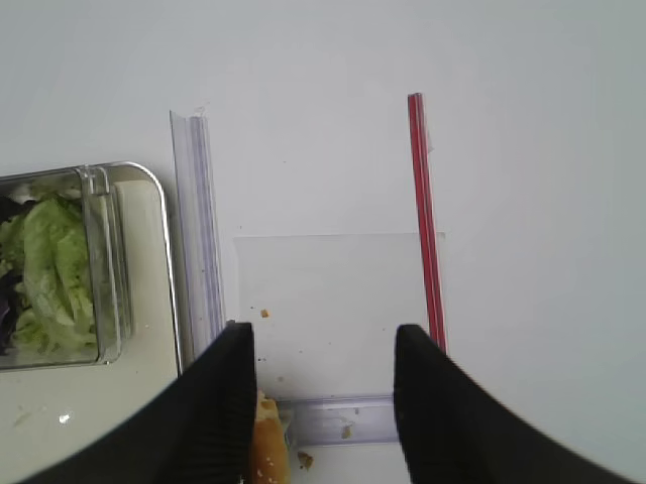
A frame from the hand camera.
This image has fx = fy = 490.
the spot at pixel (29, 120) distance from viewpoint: 39 cm
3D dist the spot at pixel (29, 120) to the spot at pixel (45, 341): 17 cm
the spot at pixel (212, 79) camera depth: 37 cm
